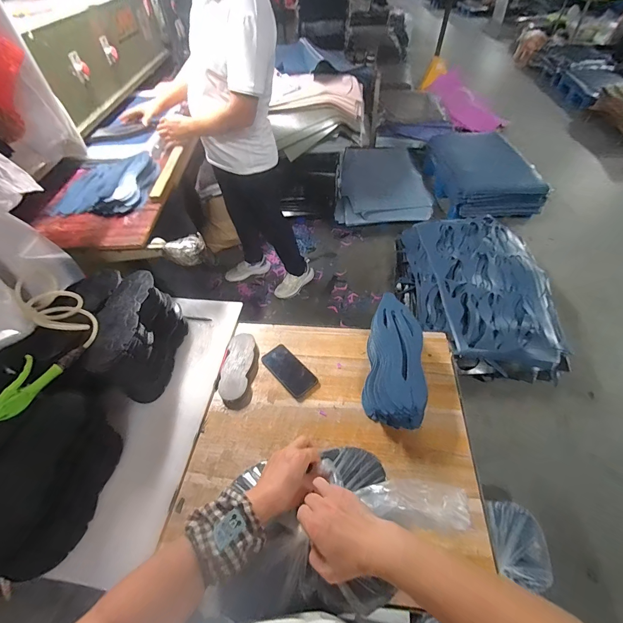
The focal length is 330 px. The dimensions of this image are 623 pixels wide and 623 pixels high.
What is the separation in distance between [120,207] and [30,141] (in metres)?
0.303

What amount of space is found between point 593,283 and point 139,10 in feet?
9.503

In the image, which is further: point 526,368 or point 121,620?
point 526,368

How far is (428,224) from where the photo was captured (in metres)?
1.946

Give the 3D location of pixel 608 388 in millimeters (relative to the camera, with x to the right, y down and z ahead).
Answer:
(1451, 377, 1592)

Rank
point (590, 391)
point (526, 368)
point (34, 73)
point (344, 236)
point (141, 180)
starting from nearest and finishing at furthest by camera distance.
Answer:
point (34, 73), point (141, 180), point (526, 368), point (590, 391), point (344, 236)

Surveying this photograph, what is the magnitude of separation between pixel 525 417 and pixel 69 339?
1.877 meters

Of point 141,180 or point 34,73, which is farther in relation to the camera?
point 141,180

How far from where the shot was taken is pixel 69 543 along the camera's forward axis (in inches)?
24.23

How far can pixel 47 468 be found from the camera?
1.914 ft

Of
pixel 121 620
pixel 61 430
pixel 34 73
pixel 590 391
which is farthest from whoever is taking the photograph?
pixel 590 391

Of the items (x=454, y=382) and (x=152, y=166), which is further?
(x=152, y=166)

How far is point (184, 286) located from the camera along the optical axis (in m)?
2.145

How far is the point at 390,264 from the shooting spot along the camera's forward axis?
209.5 centimetres

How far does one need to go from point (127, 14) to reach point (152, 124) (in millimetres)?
712

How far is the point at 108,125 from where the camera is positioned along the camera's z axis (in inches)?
53.57

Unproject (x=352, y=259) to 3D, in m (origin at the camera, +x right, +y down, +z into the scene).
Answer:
(0.281, -0.355, 2.225)

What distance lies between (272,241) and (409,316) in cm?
150.9

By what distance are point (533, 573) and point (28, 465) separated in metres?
1.342

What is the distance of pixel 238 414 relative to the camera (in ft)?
2.626

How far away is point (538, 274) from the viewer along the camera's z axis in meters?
1.690

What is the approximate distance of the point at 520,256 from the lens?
5.846ft

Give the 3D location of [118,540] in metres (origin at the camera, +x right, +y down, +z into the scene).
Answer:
(-0.381, 0.454, 0.645)
